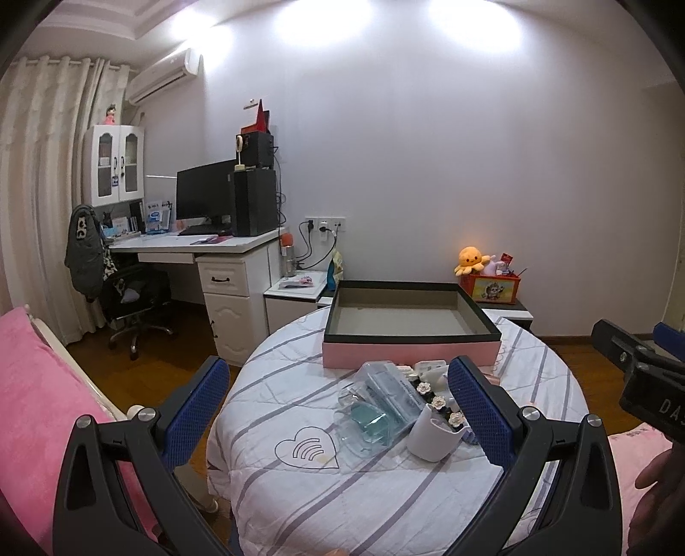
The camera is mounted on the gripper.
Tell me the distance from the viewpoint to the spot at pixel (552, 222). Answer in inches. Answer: 48.9 in
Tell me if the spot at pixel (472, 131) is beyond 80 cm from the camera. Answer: yes
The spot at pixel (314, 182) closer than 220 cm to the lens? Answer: yes
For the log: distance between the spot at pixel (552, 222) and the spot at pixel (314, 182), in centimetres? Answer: 156.7 cm
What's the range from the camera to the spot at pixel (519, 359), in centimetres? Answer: 36.5 cm
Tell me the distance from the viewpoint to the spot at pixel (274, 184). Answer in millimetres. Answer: 1471 mm
